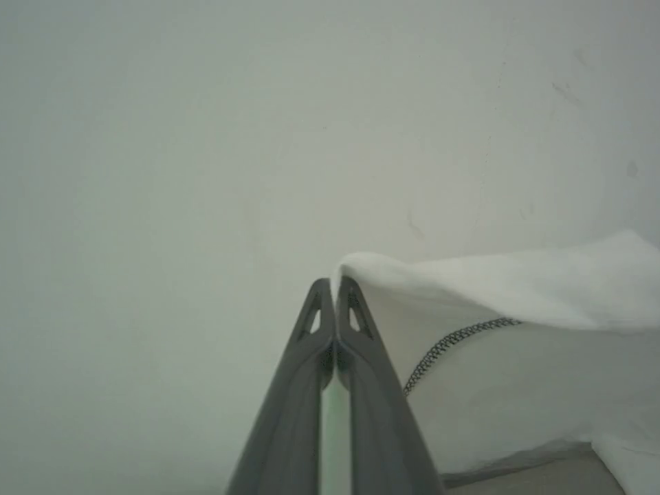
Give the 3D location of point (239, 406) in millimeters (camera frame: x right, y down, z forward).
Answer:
(-91, 160, 344)

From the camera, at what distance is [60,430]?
13.46 inches

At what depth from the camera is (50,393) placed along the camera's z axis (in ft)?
1.051

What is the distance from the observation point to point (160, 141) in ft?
0.761

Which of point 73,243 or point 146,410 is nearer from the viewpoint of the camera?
point 73,243

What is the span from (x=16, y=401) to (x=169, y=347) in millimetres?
167

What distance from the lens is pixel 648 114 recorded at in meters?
0.241

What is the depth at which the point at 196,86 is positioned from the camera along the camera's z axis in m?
0.219

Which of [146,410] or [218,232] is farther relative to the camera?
[146,410]

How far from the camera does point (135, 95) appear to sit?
21.9cm

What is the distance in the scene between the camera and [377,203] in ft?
0.855

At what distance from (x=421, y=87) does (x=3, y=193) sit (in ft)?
0.999

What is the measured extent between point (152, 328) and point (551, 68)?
373 millimetres

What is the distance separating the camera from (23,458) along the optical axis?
1.171 feet

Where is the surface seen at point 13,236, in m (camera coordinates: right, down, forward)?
(-0.237, -0.008, 0.253)

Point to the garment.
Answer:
(561, 330)

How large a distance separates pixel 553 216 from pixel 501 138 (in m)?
0.089

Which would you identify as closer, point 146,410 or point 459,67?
point 459,67
